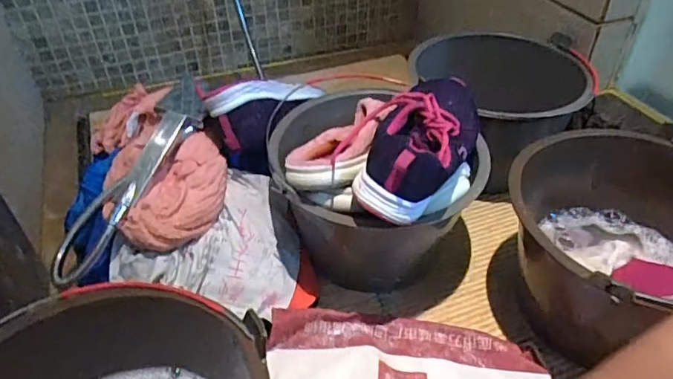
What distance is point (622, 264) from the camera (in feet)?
2.041

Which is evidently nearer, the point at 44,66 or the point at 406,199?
the point at 406,199

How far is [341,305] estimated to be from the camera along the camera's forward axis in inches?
26.75

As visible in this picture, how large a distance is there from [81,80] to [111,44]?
0.321ft

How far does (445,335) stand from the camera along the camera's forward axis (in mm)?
615

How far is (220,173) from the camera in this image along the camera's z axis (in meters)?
0.678

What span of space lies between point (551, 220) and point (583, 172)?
0.302ft

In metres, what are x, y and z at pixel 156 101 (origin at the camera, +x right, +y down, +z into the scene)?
(-0.285, -0.139, 0.801)

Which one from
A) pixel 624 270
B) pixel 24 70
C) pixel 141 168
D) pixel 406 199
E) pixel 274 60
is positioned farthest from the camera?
pixel 274 60

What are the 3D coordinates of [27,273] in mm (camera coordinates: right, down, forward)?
(-412, 112, 677)

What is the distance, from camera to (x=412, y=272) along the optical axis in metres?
0.709

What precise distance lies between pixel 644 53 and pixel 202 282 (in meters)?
0.794

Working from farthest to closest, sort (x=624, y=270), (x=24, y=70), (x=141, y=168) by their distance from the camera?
1. (x=24, y=70)
2. (x=141, y=168)
3. (x=624, y=270)

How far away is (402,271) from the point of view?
2.318 feet

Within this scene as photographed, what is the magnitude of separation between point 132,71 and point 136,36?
0.254ft

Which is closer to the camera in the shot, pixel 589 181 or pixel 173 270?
pixel 173 270

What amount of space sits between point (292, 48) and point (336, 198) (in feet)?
2.347

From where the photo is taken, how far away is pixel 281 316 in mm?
608

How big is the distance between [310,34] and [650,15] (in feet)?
2.218

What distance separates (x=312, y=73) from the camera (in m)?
1.141

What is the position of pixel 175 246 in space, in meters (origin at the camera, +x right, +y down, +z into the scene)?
(-0.199, 0.070, 0.629)

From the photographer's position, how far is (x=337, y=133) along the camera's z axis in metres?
0.612
